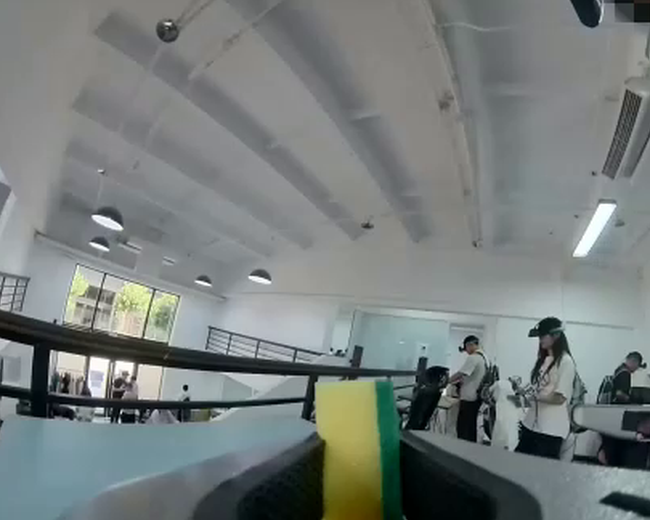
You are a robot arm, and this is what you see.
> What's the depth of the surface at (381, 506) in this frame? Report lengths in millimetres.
69
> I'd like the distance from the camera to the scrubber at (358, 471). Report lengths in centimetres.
7.8
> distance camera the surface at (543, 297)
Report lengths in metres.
3.071
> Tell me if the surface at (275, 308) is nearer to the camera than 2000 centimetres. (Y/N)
Y
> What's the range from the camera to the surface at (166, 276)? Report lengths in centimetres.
638.4
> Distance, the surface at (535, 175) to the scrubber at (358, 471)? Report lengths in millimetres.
3742
